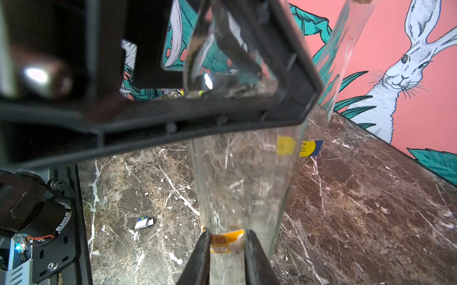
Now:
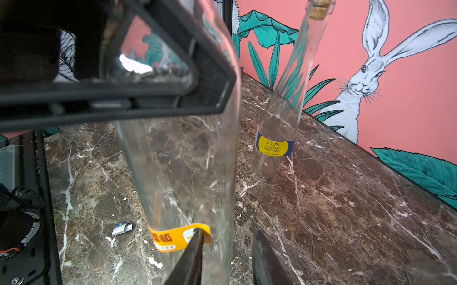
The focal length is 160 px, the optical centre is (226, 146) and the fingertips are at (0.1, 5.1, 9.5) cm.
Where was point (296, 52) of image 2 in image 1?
[331, 44]
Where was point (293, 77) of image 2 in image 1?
[322, 71]
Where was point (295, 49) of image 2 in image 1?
[330, 41]
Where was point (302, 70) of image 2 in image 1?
[335, 63]
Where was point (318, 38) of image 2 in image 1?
[360, 26]
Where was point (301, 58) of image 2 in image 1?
[334, 49]
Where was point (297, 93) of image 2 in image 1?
[326, 88]
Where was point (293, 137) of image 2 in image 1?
[320, 136]
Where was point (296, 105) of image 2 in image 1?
[324, 101]
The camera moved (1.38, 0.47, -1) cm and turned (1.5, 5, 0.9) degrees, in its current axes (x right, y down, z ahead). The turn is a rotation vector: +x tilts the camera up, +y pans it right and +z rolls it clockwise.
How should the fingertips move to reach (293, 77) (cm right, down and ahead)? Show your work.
Same point in image 1: (322, 71)
Lens distortion: small, but non-square pixels can throw off triangulation
Depth by eye: about 23.0 cm
Right of the camera: about 9.6 cm
Down from the camera: about -9.2 cm
From the fingertips = (right, down, depth) - fingertips = (9.6, -9.2, 23.0) - (0.1, 5.1, 9.5) = (9.5, -14.3, 13.5) cm
Between the fingers? no
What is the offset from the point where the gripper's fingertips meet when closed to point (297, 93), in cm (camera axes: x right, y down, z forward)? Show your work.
Same point in image 1: (326, 88)
Lens distortion: small
Without the rotation = (326, 88) rotated by (-1.5, -5, -0.9) degrees = (306, 94)
Parallax in x = 306 - 297 = 9 px, too small to triangulate
Depth by eye: about 24.3 cm
Right of the camera: about 10.8 cm
Down from the camera: about -7.6 cm
From the fingertips = (right, down, depth) - fingertips = (10.8, -7.6, 24.3) - (0.1, 5.1, 9.5) = (10.7, -12.7, 14.8) cm
Between the fingers? no
